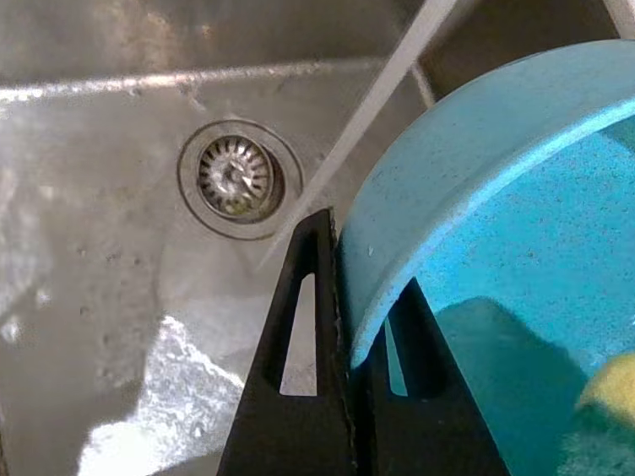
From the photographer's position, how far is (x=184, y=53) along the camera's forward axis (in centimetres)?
46.9

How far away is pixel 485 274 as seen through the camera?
166 millimetres

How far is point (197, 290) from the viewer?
45.4 centimetres

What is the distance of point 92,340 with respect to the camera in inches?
16.05

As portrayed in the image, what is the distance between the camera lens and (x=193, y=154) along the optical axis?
0.487 meters

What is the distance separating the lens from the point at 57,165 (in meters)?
0.438

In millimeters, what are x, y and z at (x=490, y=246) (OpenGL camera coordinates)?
(50, -3, -161)

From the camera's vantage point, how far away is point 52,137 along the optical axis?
17.38 inches

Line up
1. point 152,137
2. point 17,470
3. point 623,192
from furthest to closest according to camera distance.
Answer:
point 152,137 → point 17,470 → point 623,192

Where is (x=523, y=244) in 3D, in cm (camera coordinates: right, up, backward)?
(6.0, -0.2, -16.3)

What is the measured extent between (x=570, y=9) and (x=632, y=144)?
36.6cm

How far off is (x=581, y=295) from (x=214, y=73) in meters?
0.411

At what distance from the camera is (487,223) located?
0.157 meters

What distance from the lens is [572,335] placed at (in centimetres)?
17.4

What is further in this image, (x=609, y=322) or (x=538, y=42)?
(x=538, y=42)

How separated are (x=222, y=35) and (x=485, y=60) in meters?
0.246

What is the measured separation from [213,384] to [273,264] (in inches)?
4.58

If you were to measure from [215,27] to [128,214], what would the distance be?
6.66 inches

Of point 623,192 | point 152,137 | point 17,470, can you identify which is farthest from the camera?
point 152,137

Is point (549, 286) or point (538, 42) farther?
point (538, 42)

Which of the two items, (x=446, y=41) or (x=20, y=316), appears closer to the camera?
(x=20, y=316)

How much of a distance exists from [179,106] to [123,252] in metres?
0.143

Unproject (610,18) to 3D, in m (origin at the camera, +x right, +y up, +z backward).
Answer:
(0.220, 0.165, -0.431)
